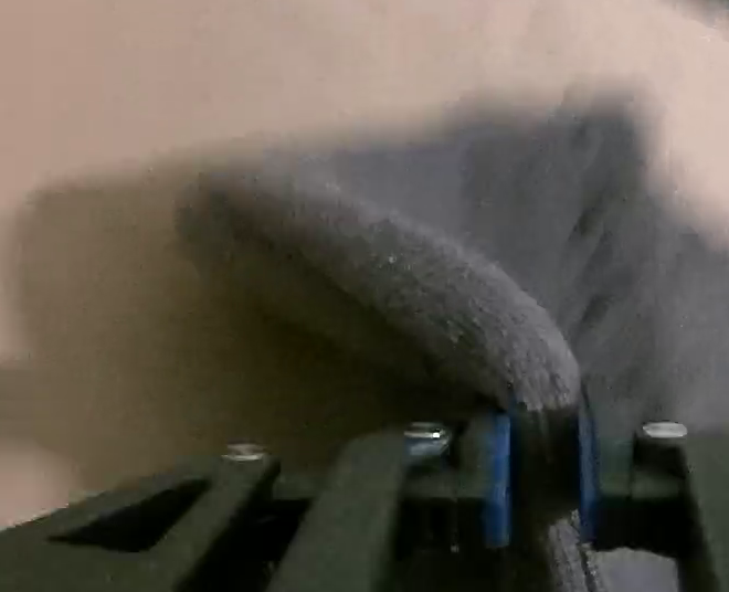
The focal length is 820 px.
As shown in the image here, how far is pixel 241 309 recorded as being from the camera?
8.81 inches

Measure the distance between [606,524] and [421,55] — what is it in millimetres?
243

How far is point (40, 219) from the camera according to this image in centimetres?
21.0

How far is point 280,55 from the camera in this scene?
277mm

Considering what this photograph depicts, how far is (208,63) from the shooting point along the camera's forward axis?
26.0 cm

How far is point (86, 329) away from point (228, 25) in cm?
12.5

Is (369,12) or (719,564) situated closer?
(719,564)

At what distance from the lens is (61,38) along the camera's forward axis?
238mm

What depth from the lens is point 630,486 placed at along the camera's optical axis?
100 mm

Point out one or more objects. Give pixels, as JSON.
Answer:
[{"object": "garment", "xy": [416, 279]}]

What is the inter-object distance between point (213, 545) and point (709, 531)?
0.166 feet

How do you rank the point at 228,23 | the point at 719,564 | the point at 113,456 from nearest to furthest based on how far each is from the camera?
1. the point at 719,564
2. the point at 113,456
3. the point at 228,23

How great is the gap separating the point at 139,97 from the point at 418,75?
112 mm

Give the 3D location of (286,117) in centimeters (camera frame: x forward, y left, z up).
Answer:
(26.6, 2.6, 5.7)

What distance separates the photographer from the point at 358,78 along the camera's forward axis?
288 millimetres

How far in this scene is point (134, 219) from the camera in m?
0.223

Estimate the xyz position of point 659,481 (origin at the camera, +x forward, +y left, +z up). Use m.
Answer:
(0.100, -0.037, -0.024)

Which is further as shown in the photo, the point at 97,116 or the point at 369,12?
the point at 369,12
